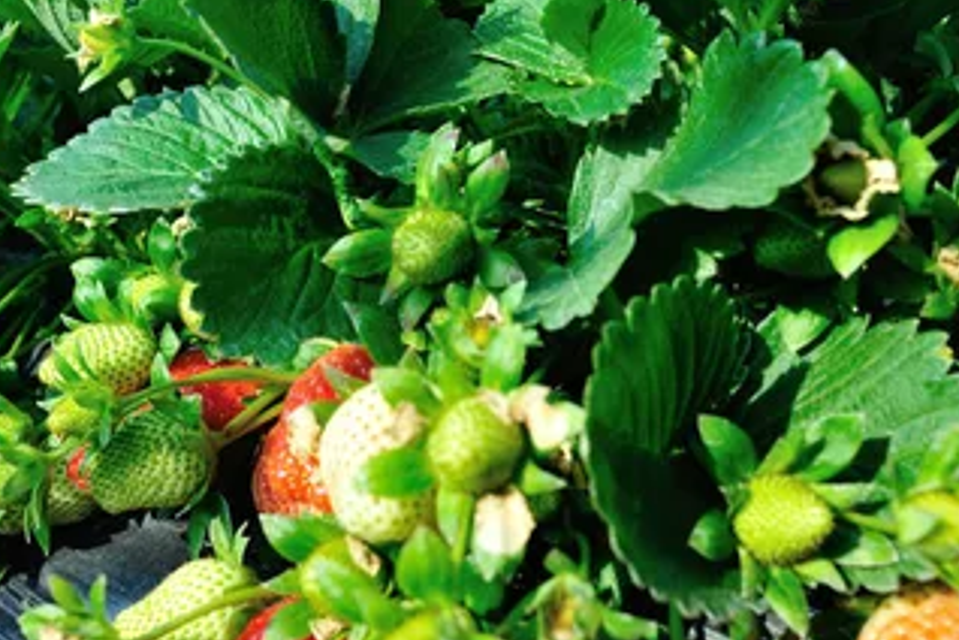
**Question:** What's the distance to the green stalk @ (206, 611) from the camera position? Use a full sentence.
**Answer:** In this image, the depth of the green stalk @ (206, 611) is roughly 0.266 meters.

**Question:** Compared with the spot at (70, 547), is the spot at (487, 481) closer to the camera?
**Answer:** yes

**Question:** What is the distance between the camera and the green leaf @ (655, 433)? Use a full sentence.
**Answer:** The green leaf @ (655, 433) sits 0.249 meters from the camera.

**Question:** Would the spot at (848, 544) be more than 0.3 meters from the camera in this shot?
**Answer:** no

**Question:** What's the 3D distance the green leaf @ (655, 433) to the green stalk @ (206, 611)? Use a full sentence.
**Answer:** distance from the green leaf @ (655, 433) to the green stalk @ (206, 611) is roughly 0.077 meters

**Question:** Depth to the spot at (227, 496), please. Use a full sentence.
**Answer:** The scene depth at the spot at (227, 496) is 0.352 meters.

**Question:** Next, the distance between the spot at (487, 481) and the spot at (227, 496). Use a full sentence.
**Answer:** From the spot at (487, 481) to the spot at (227, 496) it is 0.128 meters.

